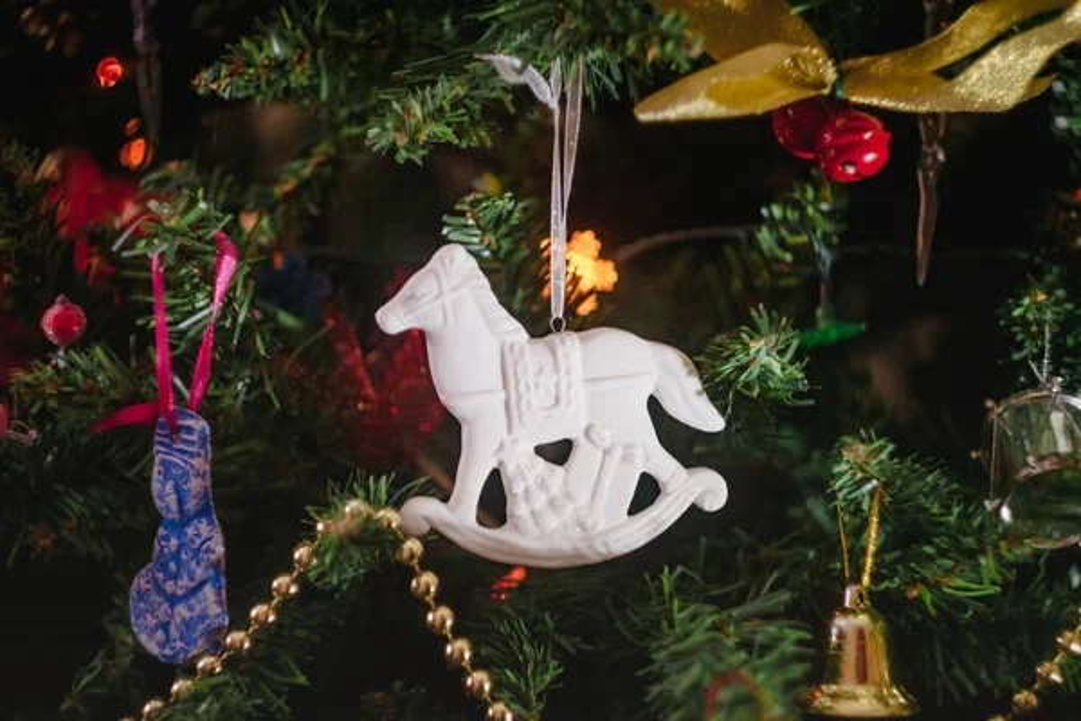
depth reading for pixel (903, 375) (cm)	52.7
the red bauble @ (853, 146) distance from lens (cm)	46.9
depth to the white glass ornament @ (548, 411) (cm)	47.3
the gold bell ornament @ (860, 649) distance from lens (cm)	46.6
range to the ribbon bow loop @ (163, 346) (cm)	47.3
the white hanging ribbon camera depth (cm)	49.0
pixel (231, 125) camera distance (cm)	53.5
